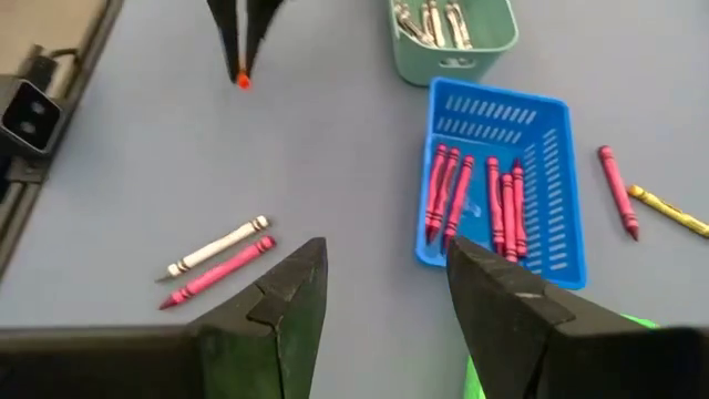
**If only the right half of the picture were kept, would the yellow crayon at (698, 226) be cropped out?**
No

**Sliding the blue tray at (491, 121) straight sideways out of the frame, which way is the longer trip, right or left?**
Left

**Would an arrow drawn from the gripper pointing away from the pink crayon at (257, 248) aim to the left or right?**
Right

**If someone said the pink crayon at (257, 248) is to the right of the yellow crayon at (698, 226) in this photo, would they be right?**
No

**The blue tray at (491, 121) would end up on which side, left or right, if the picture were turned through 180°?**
Left

